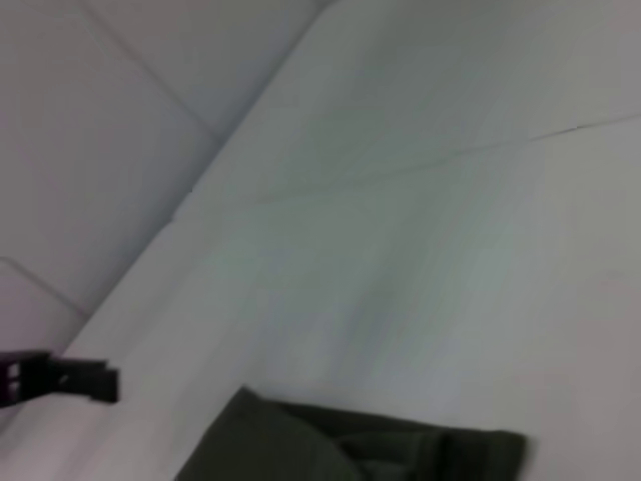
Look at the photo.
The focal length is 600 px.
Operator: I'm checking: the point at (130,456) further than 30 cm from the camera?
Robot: yes
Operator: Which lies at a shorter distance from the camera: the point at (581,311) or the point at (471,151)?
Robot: the point at (581,311)
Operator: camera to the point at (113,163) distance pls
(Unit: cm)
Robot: 97.2 cm
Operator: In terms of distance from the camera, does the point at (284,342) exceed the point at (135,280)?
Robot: no
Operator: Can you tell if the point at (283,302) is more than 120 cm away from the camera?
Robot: no
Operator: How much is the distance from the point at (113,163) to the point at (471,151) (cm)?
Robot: 63.5 cm
